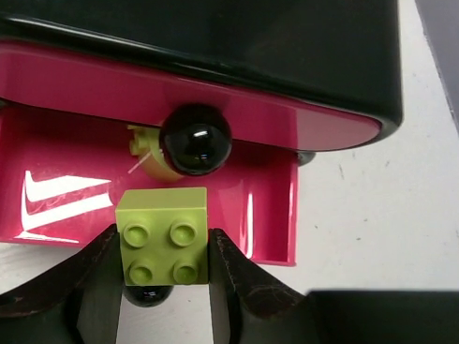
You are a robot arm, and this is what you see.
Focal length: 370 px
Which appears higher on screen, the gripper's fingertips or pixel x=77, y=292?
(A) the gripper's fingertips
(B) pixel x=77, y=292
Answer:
A
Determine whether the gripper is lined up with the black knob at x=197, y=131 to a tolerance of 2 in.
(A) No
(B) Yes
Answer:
B
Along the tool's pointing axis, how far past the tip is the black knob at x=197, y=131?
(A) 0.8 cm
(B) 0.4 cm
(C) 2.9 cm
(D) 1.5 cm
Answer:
C
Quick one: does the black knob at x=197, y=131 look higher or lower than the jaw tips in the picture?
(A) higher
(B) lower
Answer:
A
